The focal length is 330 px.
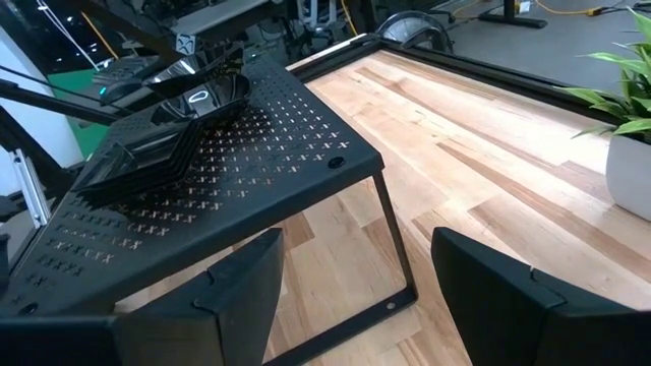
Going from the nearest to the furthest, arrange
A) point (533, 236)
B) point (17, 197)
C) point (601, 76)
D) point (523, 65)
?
1. point (533, 236)
2. point (17, 197)
3. point (601, 76)
4. point (523, 65)

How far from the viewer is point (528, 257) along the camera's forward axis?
0.247 metres

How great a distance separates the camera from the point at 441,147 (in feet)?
1.278

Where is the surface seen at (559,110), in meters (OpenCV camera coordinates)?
(0.263, -0.084, 0.374)

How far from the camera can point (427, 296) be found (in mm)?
247

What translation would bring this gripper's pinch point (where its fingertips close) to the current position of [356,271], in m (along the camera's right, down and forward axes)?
(0.012, 0.058, 0.175)

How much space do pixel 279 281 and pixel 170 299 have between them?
0.040 m

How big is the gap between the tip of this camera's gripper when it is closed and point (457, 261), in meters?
0.032

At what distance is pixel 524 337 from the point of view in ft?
0.209

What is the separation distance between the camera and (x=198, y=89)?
32.0cm

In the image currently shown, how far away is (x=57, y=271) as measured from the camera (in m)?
0.176

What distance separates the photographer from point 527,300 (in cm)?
6.2

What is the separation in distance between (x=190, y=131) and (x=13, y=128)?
1.993 ft

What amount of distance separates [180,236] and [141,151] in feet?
0.291

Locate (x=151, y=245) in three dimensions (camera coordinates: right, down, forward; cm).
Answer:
(-9.4, 3.3, 17.0)

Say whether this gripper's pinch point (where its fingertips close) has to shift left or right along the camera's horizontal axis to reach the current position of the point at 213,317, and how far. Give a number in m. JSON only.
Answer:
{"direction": "left", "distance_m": 0.031}

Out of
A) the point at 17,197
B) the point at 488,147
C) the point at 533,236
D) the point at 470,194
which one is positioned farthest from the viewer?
the point at 17,197

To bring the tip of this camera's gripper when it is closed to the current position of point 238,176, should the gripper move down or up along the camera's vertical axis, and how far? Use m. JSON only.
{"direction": "up", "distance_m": 0.023}

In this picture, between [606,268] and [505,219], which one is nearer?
[606,268]

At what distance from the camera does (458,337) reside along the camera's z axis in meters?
0.218

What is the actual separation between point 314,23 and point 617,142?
3.533m

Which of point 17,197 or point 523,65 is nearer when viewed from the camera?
point 17,197

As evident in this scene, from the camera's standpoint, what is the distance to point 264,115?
10.28 inches

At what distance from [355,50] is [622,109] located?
613 millimetres

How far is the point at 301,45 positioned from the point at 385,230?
3.521 meters

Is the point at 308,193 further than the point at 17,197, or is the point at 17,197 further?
the point at 17,197

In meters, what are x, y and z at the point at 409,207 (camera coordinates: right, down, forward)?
(0.078, 0.025, 0.327)
